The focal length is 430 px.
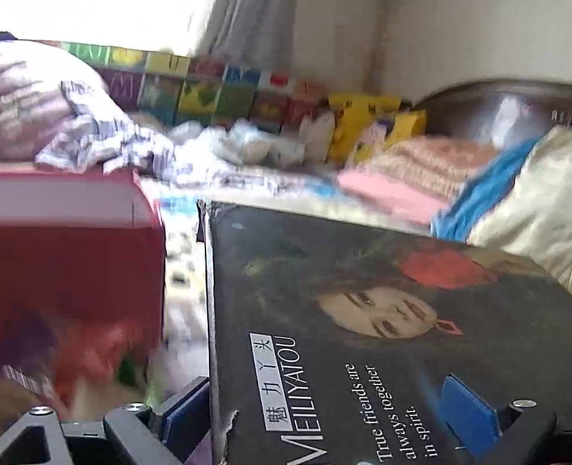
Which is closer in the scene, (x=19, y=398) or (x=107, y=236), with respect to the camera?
(x=19, y=398)

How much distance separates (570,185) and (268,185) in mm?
753

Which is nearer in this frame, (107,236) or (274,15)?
(107,236)

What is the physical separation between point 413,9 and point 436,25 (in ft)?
0.664

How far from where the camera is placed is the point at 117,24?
61.01 inches

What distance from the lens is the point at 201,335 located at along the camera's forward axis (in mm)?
347

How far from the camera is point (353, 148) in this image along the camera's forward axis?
177.1 cm

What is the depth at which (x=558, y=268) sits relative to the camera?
59.0 centimetres

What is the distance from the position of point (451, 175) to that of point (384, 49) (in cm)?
129.8

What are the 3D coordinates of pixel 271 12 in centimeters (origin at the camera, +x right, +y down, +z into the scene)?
(-8.2, -97.4, 173.0)

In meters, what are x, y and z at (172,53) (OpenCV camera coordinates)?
(-0.472, -0.738, 1.622)

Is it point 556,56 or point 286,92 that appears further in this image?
point 286,92

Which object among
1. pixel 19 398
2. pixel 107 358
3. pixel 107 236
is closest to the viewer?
pixel 19 398

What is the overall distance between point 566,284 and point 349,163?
121.6cm

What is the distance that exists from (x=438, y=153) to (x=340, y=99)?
90.9 centimetres

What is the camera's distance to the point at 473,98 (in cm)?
149.1

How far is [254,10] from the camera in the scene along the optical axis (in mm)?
1686

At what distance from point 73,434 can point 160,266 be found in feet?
0.670

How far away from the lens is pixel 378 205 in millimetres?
1151

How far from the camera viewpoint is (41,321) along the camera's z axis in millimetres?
235

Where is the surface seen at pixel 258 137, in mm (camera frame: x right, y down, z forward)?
(-100, -340, 1513)

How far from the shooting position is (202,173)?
3.593 ft

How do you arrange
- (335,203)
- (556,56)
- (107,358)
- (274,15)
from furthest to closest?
(274,15), (556,56), (335,203), (107,358)
